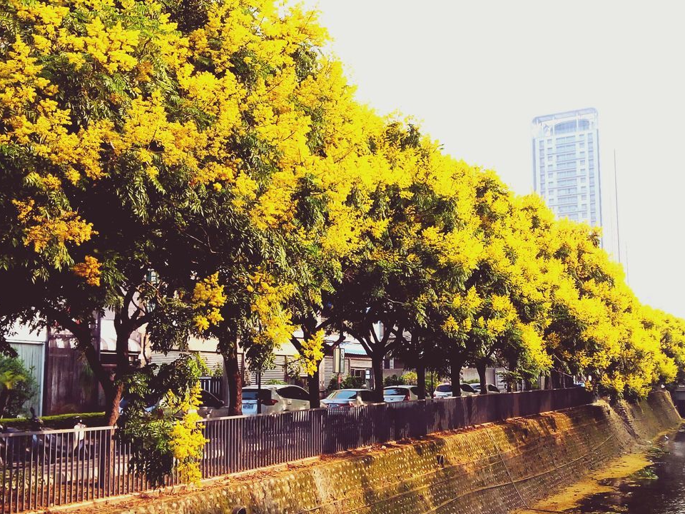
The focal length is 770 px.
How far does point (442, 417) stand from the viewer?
2797cm

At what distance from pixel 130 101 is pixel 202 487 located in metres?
7.91

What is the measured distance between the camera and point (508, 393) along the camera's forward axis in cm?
3610

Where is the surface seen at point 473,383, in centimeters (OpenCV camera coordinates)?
(1136, 1098, 6691)

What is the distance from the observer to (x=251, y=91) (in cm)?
1454

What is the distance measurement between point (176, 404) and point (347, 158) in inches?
292

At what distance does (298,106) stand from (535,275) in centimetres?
1859

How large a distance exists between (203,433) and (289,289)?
12.4ft

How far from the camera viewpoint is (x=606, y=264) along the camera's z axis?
4958cm

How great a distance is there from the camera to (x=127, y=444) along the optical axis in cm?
1371

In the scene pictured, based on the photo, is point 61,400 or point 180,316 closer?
point 180,316

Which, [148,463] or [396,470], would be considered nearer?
[148,463]

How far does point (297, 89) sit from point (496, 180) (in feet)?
50.7

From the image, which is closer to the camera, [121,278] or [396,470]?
[121,278]

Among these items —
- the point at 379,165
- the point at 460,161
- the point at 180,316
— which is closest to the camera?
the point at 180,316

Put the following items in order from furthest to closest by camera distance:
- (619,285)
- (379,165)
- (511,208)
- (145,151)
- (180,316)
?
(619,285)
(511,208)
(379,165)
(180,316)
(145,151)

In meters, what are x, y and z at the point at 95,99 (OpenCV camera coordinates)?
(-3.63, -2.31, 11.34)

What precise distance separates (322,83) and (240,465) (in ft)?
29.3

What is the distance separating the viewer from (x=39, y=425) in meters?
22.0

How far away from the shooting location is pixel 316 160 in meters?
16.3

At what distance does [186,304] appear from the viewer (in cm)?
1349

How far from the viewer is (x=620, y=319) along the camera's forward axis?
164ft

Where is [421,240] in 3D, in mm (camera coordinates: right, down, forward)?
(2354, -480, 23025)
